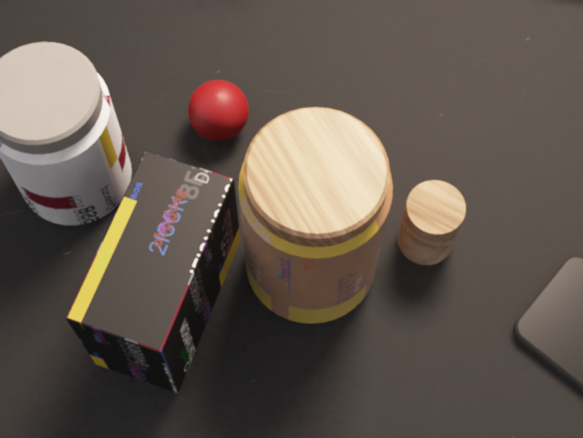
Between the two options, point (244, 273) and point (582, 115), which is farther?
point (582, 115)

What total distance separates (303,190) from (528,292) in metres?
0.197

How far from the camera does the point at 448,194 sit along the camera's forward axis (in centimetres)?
58.1

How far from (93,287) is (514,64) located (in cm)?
34.1

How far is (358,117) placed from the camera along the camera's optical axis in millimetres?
661

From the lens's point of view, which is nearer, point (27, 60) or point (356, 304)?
point (27, 60)

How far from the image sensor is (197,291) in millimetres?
543

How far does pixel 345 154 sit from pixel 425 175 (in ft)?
0.517

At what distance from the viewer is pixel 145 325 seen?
50.6 centimetres

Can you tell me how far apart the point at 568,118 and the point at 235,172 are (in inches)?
9.08

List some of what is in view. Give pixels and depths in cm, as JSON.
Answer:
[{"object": "box", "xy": [158, 271], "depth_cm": 51.8}, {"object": "jar", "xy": [313, 212], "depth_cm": 48.4}]

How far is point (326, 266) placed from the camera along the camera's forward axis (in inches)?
19.99

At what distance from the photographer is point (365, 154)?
498 millimetres

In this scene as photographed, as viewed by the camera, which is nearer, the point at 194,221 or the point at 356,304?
the point at 194,221

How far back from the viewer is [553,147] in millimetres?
652

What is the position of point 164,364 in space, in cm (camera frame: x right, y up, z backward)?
(-6.9, -7.9, -52.4)

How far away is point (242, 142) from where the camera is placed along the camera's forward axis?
65.2 cm

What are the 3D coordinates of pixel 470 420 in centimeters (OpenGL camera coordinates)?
(10.7, -12.0, -57.7)
